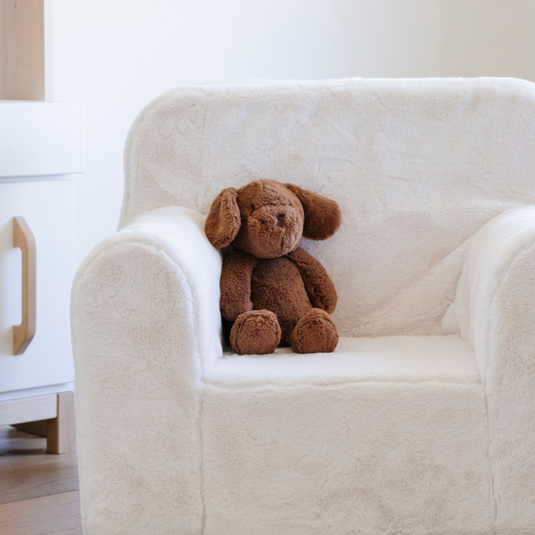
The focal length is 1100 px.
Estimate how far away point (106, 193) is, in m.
1.701
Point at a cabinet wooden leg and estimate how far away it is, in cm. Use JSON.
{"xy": [56, 426], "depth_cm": 143.0}
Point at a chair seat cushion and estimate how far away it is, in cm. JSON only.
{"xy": [349, 442], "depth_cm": 107.4}
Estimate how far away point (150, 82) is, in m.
1.696
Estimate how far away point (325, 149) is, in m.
1.338
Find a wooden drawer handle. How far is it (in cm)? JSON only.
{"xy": [28, 285], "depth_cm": 136.7}
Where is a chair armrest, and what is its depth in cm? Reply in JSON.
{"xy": [144, 367], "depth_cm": 107.8}
